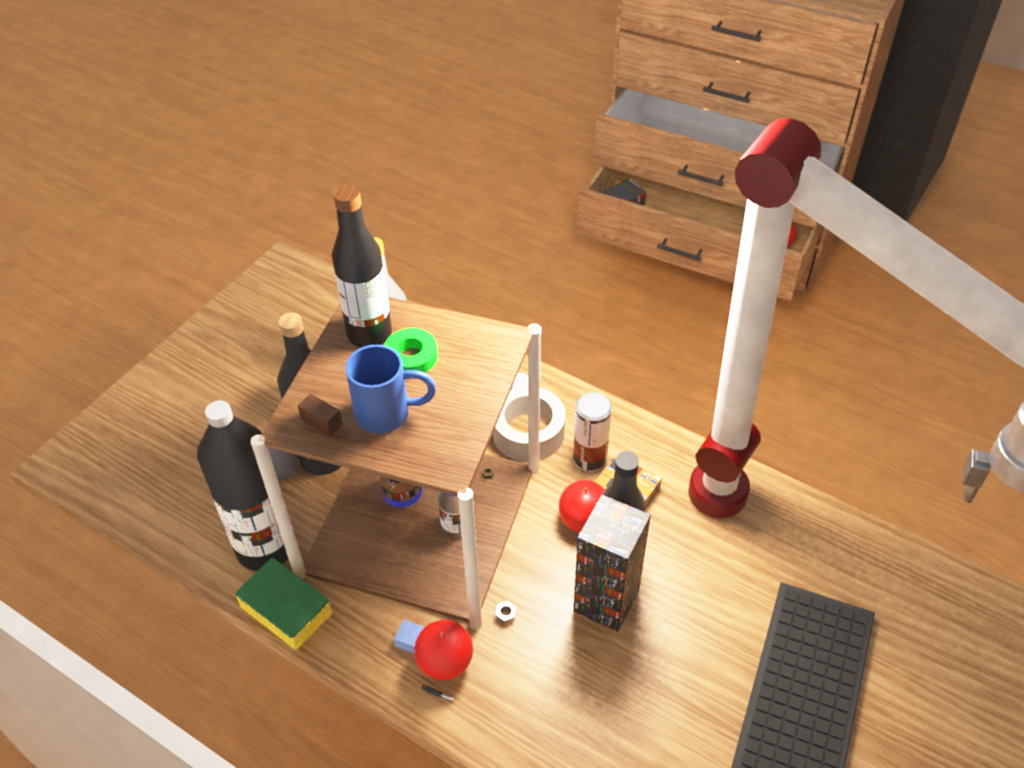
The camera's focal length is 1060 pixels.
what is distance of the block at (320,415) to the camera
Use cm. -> 127 cm
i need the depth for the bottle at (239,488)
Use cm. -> 137 cm
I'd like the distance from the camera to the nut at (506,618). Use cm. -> 145 cm
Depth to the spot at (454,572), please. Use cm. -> 151 cm
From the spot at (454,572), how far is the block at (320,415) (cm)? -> 36 cm
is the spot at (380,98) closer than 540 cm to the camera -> yep
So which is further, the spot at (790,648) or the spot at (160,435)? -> the spot at (160,435)
